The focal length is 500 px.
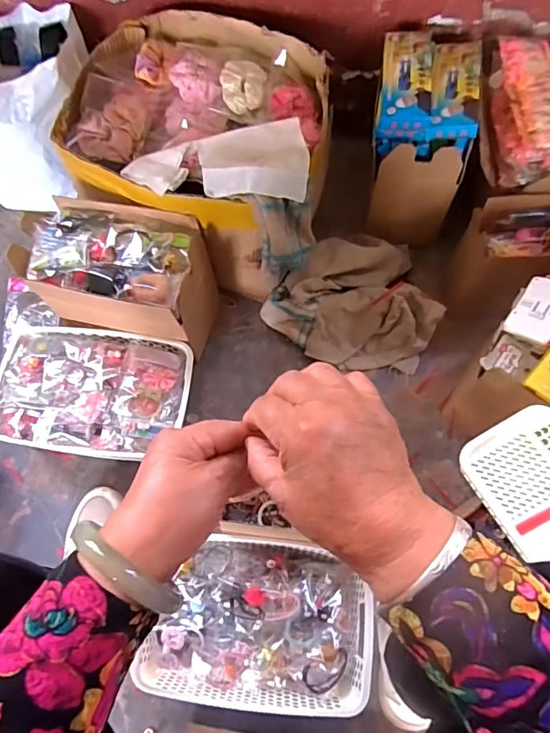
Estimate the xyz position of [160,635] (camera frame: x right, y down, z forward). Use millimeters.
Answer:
(-150, 353, 628)

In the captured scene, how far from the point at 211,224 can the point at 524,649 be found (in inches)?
24.83

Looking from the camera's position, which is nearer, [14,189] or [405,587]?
[405,587]

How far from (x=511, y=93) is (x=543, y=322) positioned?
377 mm

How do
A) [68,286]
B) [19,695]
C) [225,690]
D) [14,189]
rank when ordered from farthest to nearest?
[14,189] → [68,286] → [225,690] → [19,695]

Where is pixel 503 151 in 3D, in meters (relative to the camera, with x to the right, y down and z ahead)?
(0.332, -0.311, 0.762)

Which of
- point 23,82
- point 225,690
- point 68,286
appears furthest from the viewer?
point 23,82

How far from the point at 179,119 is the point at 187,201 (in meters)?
0.176

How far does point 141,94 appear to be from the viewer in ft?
2.502

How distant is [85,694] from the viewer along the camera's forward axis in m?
0.242

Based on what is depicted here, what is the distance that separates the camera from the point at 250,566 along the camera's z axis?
2.270ft

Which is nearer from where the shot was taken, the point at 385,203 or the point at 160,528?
the point at 160,528

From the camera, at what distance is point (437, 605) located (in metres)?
0.237

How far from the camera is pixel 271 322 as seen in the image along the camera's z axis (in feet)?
2.870

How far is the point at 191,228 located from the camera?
2.340ft

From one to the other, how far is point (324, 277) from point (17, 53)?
0.652m

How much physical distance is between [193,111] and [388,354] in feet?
1.612

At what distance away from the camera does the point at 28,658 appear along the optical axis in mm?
235

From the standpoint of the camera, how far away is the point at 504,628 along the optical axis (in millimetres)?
233

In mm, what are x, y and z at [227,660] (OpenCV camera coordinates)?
(-62, 382, 625)

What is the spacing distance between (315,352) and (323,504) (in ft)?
1.993

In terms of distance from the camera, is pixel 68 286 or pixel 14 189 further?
pixel 14 189

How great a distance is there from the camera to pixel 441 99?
2.553 feet
